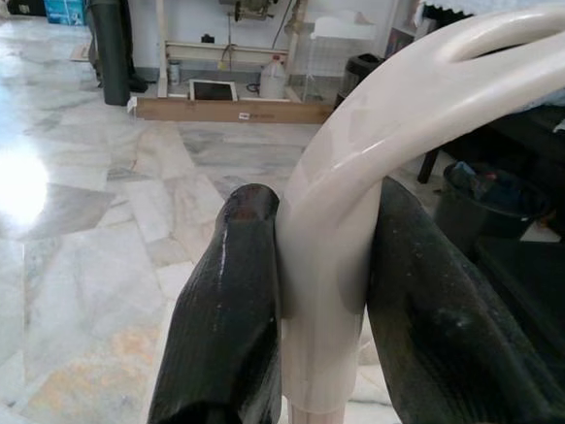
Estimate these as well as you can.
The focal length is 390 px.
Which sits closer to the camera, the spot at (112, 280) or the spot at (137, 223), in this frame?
spot at (112, 280)
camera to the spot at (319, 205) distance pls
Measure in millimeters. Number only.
65
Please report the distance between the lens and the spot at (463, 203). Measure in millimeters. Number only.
1094
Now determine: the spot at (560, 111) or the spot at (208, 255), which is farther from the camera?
spot at (560, 111)
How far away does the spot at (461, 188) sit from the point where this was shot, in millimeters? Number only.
1133
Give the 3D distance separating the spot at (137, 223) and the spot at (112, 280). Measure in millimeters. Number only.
246
